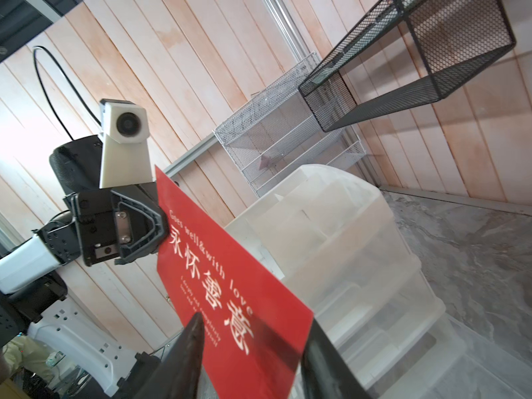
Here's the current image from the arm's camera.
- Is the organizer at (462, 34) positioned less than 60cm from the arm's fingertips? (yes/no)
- yes
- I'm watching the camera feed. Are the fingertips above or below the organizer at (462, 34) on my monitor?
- below
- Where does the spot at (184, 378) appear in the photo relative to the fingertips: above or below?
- below
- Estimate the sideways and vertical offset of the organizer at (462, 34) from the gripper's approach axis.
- 28.6cm right, then 13.8cm up
